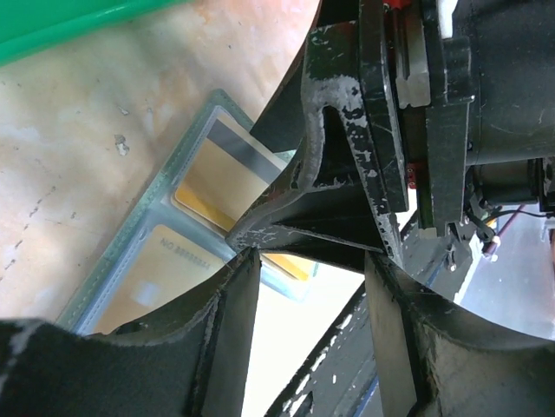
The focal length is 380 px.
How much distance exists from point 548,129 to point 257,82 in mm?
157

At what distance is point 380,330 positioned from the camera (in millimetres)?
115

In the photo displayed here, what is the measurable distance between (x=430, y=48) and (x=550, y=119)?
0.049m

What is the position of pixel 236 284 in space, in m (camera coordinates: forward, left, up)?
(0.106, 0.011, -0.021)

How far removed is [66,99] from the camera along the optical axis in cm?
15.3

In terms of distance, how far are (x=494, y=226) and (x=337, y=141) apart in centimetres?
47.3

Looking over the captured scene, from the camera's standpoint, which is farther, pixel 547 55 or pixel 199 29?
pixel 199 29

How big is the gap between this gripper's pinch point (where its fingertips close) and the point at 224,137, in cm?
8.3

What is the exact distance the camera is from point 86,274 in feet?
0.513

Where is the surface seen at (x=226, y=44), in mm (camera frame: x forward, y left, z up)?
(204, 27, 88)

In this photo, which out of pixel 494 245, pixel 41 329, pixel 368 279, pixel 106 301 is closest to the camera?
pixel 41 329

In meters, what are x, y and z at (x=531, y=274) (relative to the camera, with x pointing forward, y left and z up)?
(0.609, -0.441, -0.116)

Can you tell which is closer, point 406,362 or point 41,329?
point 41,329

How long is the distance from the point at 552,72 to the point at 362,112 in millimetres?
59

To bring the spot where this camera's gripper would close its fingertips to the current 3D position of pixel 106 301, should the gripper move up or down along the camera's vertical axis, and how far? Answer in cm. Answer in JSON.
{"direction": "down", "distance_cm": 1.9}

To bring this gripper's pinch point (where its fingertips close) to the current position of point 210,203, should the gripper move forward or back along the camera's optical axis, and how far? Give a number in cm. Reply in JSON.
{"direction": "forward", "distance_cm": 3.8}

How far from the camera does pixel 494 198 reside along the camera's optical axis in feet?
1.359

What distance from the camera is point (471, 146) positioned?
0.109 m

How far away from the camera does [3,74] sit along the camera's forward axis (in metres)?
0.140

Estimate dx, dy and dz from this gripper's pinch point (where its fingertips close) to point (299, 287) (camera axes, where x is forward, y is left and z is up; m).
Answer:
(0.089, 0.000, -0.031)

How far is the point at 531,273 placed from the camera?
61.0 cm

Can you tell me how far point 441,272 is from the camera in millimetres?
366

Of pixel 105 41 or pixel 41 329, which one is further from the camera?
pixel 105 41

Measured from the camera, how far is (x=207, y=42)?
7.74 inches

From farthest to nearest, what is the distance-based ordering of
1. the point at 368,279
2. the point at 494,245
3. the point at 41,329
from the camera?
the point at 494,245
the point at 368,279
the point at 41,329

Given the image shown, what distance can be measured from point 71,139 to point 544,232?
811mm

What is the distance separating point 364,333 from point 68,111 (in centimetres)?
23.6
